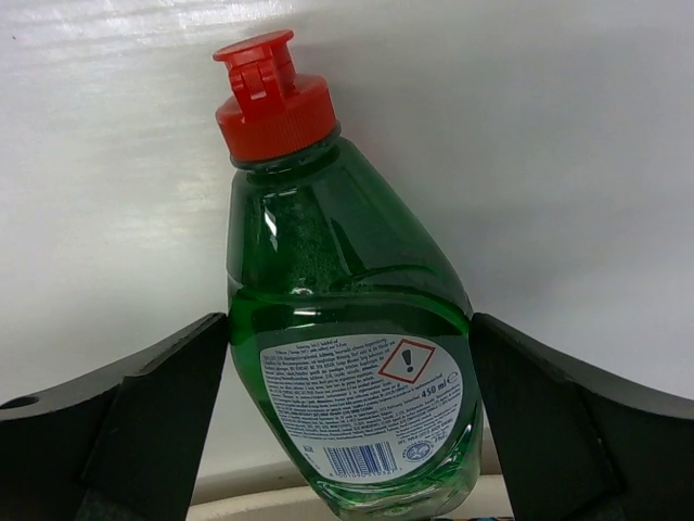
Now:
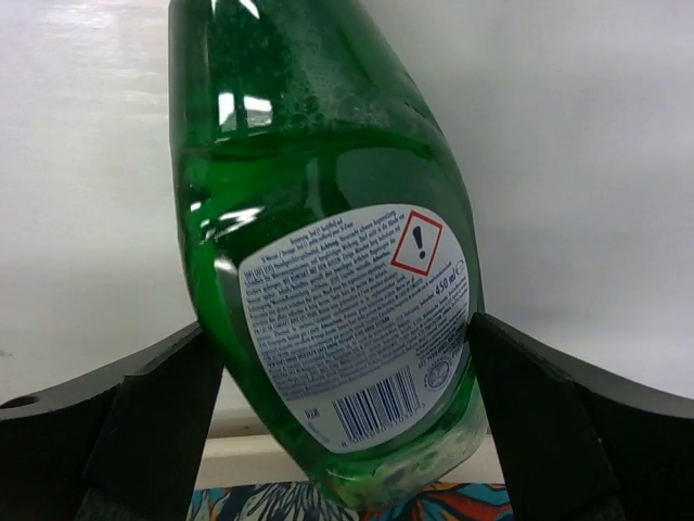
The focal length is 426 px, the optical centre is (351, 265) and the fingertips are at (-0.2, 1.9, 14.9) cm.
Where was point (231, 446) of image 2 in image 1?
[270, 498]
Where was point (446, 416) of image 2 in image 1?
[425, 479]
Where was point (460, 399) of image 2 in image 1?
[444, 468]
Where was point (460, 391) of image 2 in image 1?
[444, 462]
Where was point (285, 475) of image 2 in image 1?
out of view
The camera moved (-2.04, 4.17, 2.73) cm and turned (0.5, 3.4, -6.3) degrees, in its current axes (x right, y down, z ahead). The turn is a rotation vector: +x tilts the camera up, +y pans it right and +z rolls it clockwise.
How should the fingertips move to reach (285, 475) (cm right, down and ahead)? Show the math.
In image 1: out of view, so can't triangulate
Depth by eye ≈ 19.5 cm
Right of the camera = (x - centre x) * depth / focal length = (285 - 351) * 19.5 / 426 = -3.0 cm
Down from the camera = (y - centre y) * depth / focal length = (475 - 265) * 19.5 / 426 = 9.6 cm
From the fingertips = (right, down, depth) - fingertips = (-3.0, 9.6, 19.5) - (-0.2, 1.9, 14.9) = (-2.8, 7.7, 4.6) cm
Between the fingers? no
